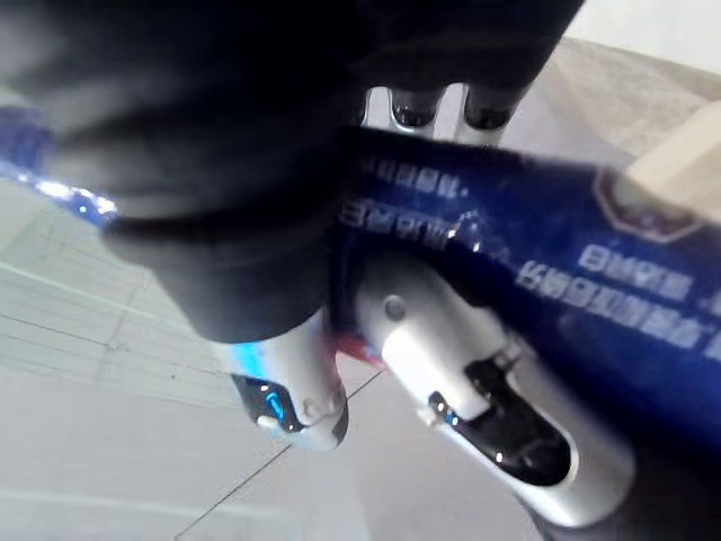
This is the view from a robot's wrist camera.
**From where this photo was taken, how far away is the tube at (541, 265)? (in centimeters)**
8.3 cm

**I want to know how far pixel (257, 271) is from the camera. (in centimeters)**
6.4 cm

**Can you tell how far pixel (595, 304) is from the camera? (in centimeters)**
8.0 cm

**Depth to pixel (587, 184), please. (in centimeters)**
8.2 cm

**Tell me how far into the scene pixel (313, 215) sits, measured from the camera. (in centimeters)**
6.3 cm

